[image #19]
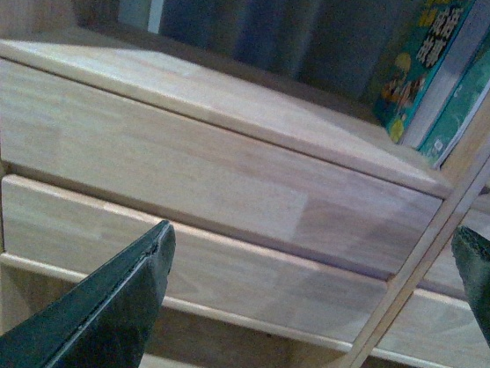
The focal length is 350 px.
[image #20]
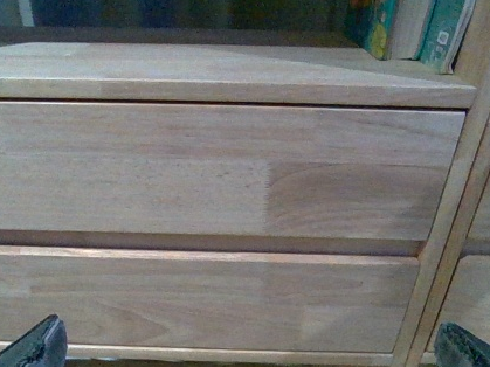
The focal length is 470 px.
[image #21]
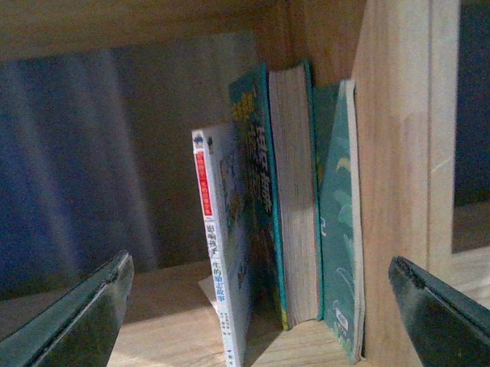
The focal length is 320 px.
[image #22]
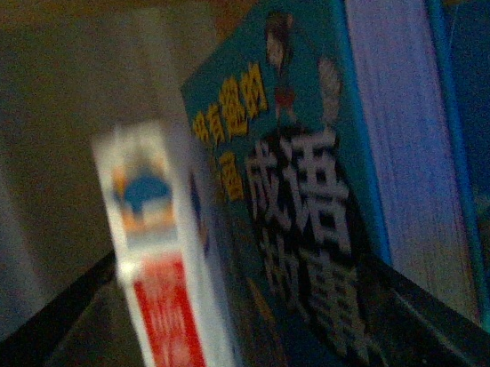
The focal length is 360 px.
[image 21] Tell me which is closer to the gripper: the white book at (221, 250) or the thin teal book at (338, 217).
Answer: The white book
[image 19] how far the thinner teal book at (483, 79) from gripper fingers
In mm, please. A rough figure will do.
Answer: 422 millimetres
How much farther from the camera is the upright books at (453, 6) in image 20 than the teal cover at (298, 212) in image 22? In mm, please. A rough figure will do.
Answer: 265 millimetres
